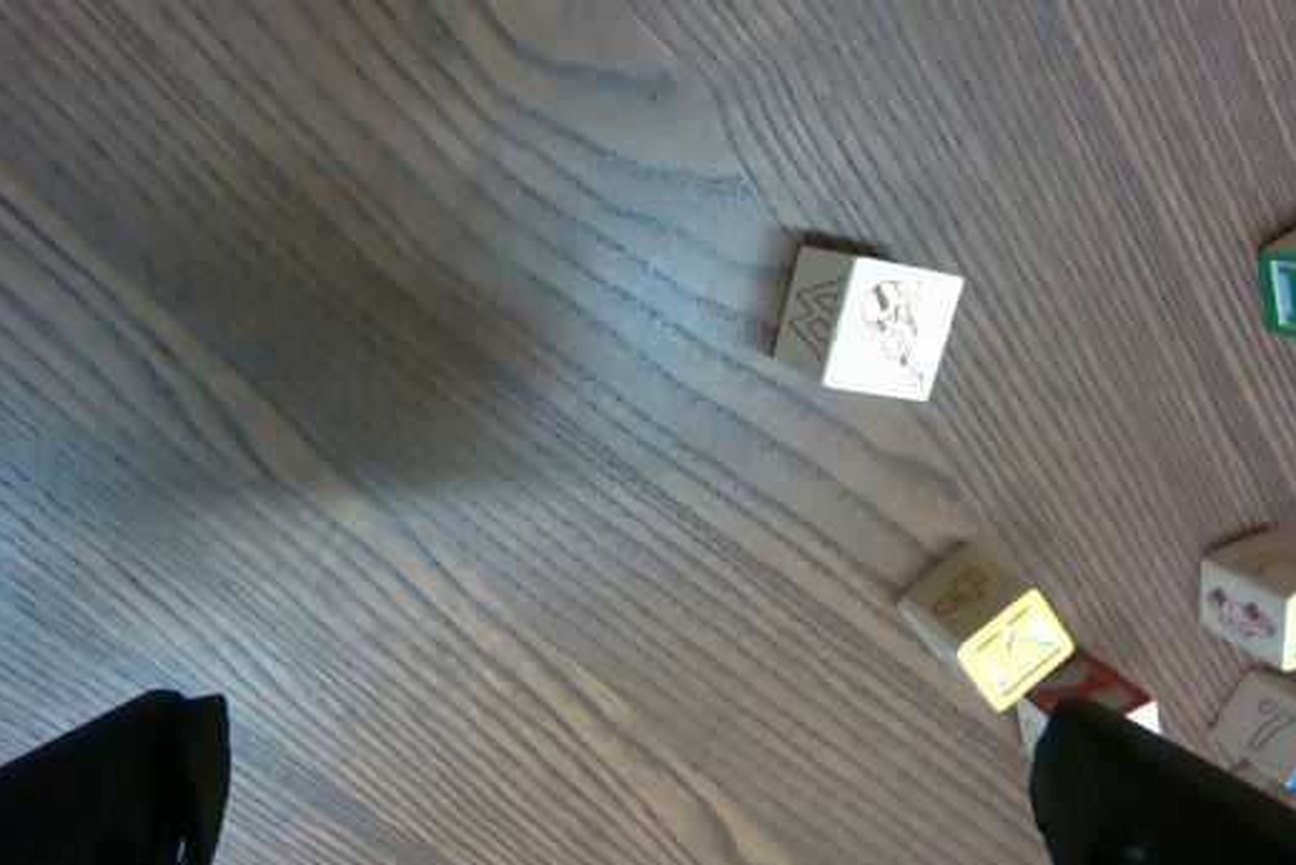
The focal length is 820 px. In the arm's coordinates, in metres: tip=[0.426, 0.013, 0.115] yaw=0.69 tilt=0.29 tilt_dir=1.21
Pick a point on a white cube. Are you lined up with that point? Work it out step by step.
White cube: pixel (866, 322)
Where the gripper would land: (477, 442)
Offset right in the picture ≈ 0.086 m
Offset up in the picture ≈ 0.033 m
Picture right, in the arm's axes = (cos(yaw), sin(yaw)) = (cos(0.69), sin(0.69)) = (0.771, 0.637)
Picture up, in the arm's axes = (-sin(yaw), cos(yaw)) = (-0.637, 0.771)
Move = offset right × picture right + offset up × picture up = 0.086 × (0.771, 0.637) + 0.033 × (-0.637, 0.771) = (0.045, 0.080) m
New position = tip + move = (0.426, 0.013) + (0.045, 0.080) = (0.471, 0.093) m
Distance to move = √(0.045² + 0.080²) = 0.092 m
Lined up (within 0.02 m)? 0.092 ≥ 0.02, so no
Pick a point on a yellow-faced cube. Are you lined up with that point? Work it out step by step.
Yellow-faced cube: pixel (978, 613)
Where the gripper would land: (477, 442)
Offset right in the picture ≈ 0.136 m
Offset up in the picture ≈ -0.051 m
Picture right, in the arm's axes = (cos(yaw), sin(yaw)) = (cos(0.69), sin(0.69)) = (0.771, 0.637)
Picture up, in the arm's axes = (-sin(yaw), cos(yaw)) = (-0.637, 0.771)
Move = offset right × picture right + offset up × picture up = 0.136 × (0.771, 0.637) + (-0.051) × (-0.637, 0.771) = (0.137, 0.047) m
New position = tip + move = (0.426, 0.013) + (0.137, 0.047) = (0.563, 0.060) m
Distance to move = √(0.137² + 0.047²) = 0.145 m
Lined up (within 0.02 m)? 0.145 ≥ 0.02, so no
